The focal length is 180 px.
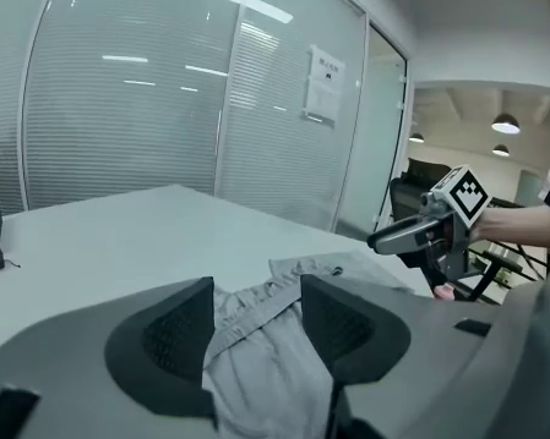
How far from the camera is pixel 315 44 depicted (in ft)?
2.97

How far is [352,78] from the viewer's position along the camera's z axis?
116.4 centimetres

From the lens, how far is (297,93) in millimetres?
1005

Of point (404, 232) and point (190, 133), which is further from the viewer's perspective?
point (190, 133)

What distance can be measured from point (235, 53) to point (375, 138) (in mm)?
1518

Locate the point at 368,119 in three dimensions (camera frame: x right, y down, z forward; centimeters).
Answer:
(88.1, -89.0, 147.0)

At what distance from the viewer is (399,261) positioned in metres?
0.49

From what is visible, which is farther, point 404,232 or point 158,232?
point 158,232

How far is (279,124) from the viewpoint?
3.410ft

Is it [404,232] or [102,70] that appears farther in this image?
[102,70]

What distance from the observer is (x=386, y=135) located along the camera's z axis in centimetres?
172.5

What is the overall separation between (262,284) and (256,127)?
924 mm

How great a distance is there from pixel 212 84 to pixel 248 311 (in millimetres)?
993

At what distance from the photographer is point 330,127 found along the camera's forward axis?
1.25 meters

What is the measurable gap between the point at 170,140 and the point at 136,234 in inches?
24.51

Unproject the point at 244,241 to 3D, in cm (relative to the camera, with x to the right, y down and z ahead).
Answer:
(-7.5, 5.5, 45.6)

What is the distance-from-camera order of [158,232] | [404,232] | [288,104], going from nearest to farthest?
1. [404,232]
2. [158,232]
3. [288,104]

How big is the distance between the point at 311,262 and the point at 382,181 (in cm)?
204.4

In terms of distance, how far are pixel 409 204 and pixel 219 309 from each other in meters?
1.10

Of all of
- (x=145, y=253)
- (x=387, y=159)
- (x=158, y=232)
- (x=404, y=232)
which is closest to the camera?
(x=404, y=232)

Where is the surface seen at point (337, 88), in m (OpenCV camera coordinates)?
(0.487, -0.944, 1.134)

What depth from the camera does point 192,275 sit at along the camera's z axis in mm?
308

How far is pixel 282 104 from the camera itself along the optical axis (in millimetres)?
991
